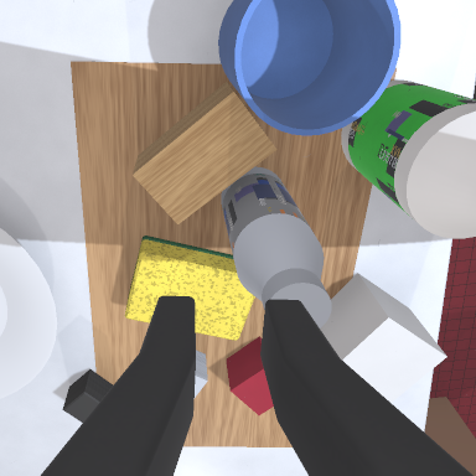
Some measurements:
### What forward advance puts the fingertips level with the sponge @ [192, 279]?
~21.8 centimetres

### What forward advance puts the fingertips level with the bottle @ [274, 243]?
~13.1 centimetres

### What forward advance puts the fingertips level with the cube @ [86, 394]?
~23.0 centimetres

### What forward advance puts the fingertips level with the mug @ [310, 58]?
~22.9 centimetres

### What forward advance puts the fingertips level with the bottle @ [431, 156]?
~13.1 centimetres

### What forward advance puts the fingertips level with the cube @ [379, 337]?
~19.5 centimetres

